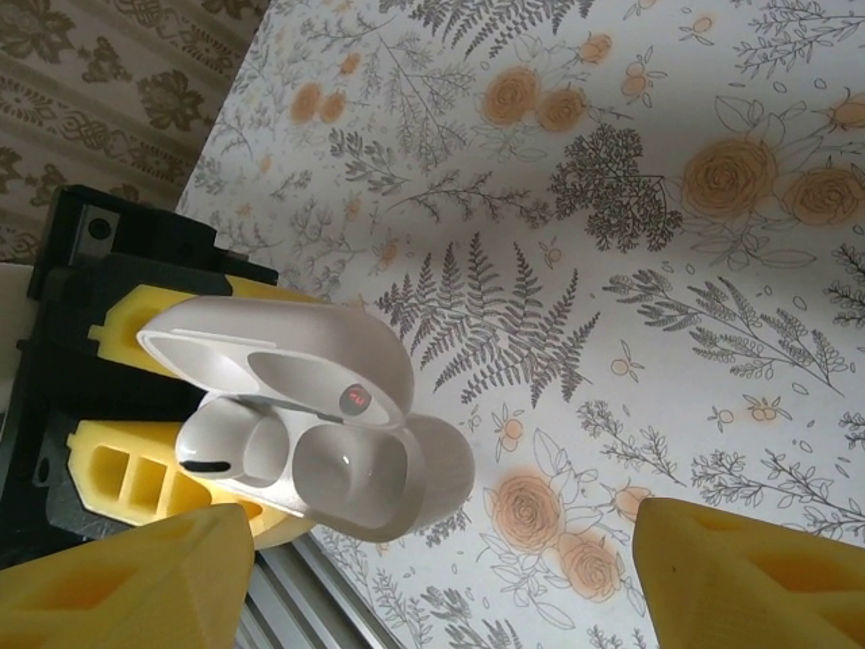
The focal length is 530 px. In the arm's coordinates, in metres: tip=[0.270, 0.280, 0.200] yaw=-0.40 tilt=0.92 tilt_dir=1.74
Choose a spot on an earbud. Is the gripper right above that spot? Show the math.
Earbud: pixel (223, 453)
Going straight down, the gripper lands at: (443, 525)
Gap right in the picture: about -0.034 m
Gap up in the picture: about 0.014 m
Picture right, in the arm's axes = (cos(yaw), sin(yaw)) = (cos(-0.40), sin(-0.40)) = (0.921, -0.389)
Picture up, in the arm's axes = (-sin(yaw), cos(yaw)) = (0.389, 0.921)
Move = gap right * picture right + gap up * picture up = -0.034 * (0.921, -0.389) + 0.014 * (0.389, 0.921) = (-0.026, 0.026) m
Goal = tip + move = (0.270, 0.280) + (-0.026, 0.026) = (0.244, 0.306) m
Length of the move = sqrt((-0.026)^2 + 0.026^2) = 0.037 m
Lined up (within 0.02 m)? 0.037 >= 0.02, so no
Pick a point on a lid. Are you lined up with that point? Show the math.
Lid: pixel (272, 345)
Going straight down, the gripper lands at: (443, 525)
Gap right in the picture: about -0.007 m
Gap up in the picture: about 0.027 m
Picture right, in the arm's axes = (cos(yaw), sin(yaw)) = (cos(-0.40), sin(-0.40)) = (0.921, -0.389)
Picture up, in the arm's axes = (-sin(yaw), cos(yaw)) = (0.389, 0.921)
Move = gap right * picture right + gap up * picture up = -0.007 * (0.921, -0.389) + 0.027 * (0.389, 0.921) = (0.004, 0.028) m
Goal = tip + move = (0.270, 0.280) + (0.004, 0.028) = (0.274, 0.308) m
Length of the move = sqrt(0.004^2 + 0.028^2) = 0.028 m
Lined up (within 0.02 m)? 0.028 >= 0.02, so no
